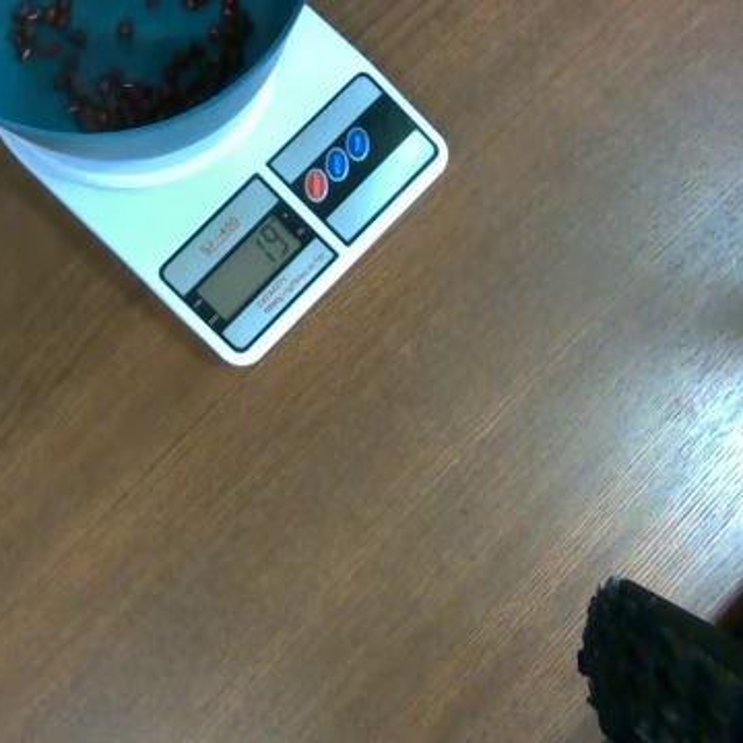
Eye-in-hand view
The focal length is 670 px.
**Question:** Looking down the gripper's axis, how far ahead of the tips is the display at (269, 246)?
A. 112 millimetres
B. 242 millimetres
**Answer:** B

